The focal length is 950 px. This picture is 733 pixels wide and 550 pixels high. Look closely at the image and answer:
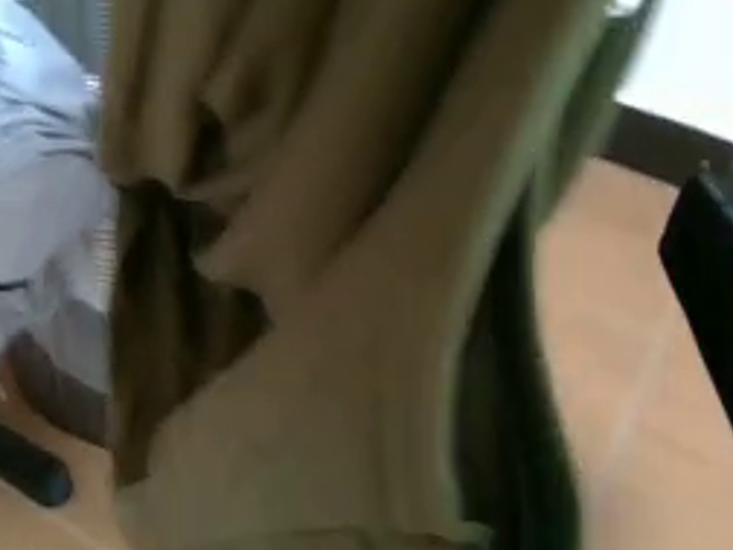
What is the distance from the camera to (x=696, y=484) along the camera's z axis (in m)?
0.969

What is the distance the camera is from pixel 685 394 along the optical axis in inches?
41.22

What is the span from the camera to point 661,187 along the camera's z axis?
1.288 metres

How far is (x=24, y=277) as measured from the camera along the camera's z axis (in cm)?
53.3

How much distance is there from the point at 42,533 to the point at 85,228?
0.431 meters

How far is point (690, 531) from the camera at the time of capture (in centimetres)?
93.2

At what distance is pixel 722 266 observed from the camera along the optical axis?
19.7 centimetres

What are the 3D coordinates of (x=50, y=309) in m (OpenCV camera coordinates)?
(-0.216, 0.024, 0.634)

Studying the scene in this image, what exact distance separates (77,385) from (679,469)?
586mm

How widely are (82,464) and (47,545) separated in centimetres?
8.6

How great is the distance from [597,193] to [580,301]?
7.90 inches

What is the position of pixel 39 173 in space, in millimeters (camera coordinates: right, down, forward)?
(-183, -57, 516)

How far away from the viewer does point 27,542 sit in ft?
2.768

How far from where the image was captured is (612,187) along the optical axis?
4.189ft

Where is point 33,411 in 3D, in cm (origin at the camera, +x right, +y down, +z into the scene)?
(-33.5, 13.8, 93.1)

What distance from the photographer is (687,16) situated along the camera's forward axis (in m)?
1.189

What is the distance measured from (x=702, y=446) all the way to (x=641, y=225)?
0.324 m
